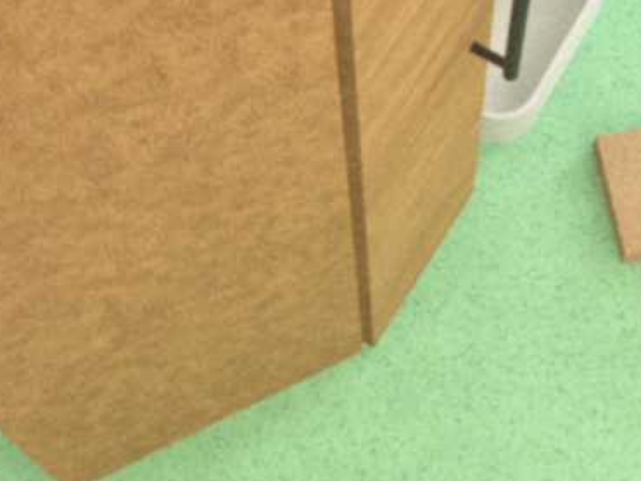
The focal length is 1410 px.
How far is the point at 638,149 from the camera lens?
119.4 centimetres

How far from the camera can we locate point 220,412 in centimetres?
113.5

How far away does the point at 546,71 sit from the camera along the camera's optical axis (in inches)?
47.27

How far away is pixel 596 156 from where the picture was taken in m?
1.21

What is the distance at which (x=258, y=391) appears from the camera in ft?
3.72

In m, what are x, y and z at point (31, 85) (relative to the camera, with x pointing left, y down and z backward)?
(0.122, -0.066, -0.604)

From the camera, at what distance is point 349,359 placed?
3.830 ft

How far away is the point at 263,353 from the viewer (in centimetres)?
105.6

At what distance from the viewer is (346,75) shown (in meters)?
0.73

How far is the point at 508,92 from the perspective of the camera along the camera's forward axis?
1246 mm
